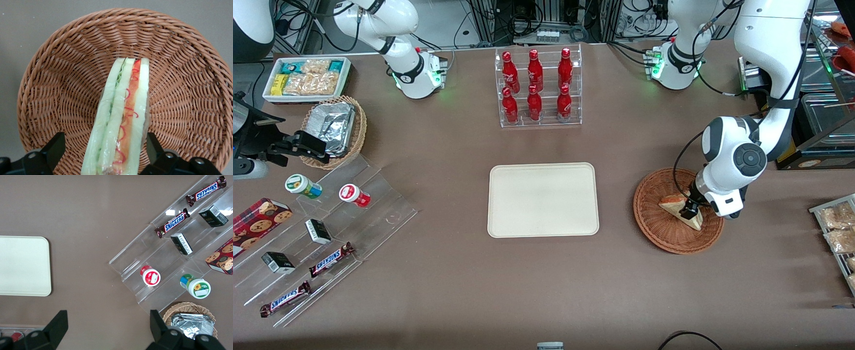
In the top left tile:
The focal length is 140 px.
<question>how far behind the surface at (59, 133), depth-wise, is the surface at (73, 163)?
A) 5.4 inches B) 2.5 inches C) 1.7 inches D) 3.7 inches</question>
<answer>D)</answer>
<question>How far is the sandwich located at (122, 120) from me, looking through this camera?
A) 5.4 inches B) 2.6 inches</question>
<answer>A)</answer>
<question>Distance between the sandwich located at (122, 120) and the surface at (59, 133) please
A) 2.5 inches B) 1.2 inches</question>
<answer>A)</answer>
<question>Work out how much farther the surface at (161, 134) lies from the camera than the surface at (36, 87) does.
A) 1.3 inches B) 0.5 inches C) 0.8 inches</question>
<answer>A)</answer>
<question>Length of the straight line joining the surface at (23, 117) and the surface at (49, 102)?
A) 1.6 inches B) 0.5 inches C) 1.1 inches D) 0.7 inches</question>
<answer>A)</answer>
